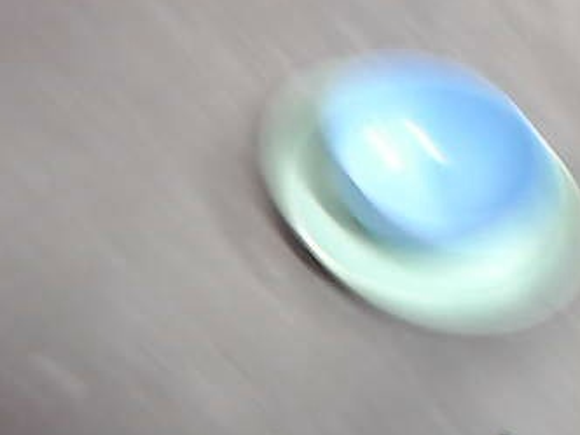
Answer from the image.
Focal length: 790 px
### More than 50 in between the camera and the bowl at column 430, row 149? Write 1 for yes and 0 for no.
0

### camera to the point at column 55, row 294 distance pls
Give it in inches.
16.5

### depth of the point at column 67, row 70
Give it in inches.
20.4

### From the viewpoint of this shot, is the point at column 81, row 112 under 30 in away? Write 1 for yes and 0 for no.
1

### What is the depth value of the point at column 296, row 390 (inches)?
16.2

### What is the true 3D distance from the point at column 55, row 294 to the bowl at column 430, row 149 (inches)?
9.8

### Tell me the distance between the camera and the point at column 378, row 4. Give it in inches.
24.8

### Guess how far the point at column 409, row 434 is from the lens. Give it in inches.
16.1

